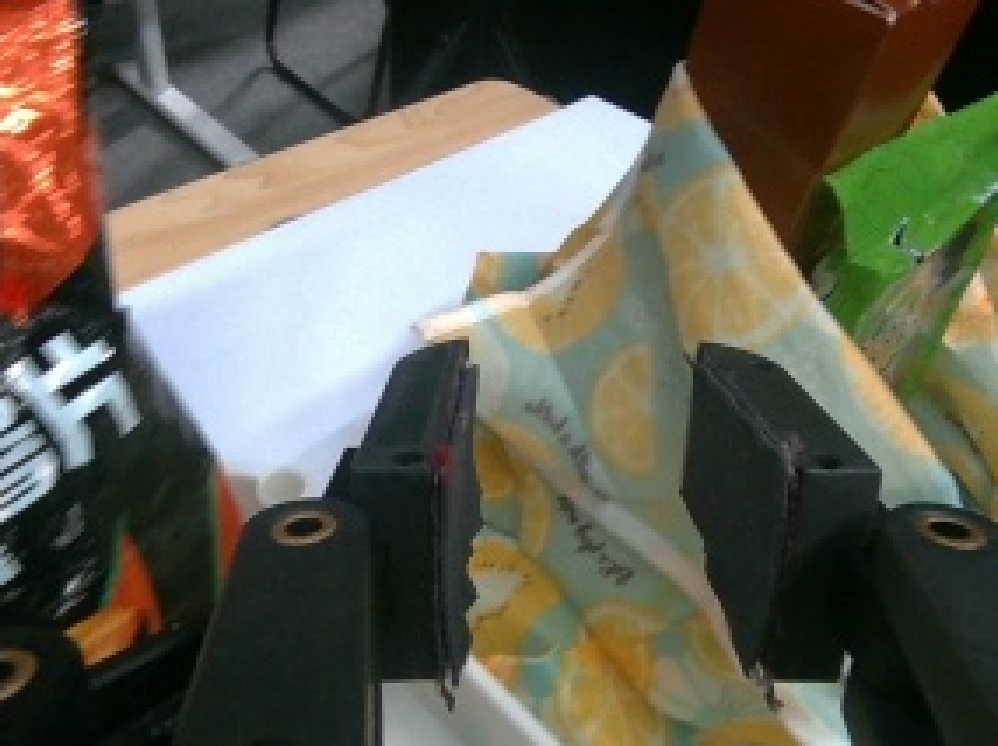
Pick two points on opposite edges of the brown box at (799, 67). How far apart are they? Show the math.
True span ≈ 6.3 cm
Edges: (700, 11), (904, 127)
Span in pixels = √((904 − 700)² + (127 − 11)²) = 235 px
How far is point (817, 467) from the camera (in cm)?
7.4
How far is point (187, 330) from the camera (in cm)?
32.6
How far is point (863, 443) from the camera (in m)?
0.168
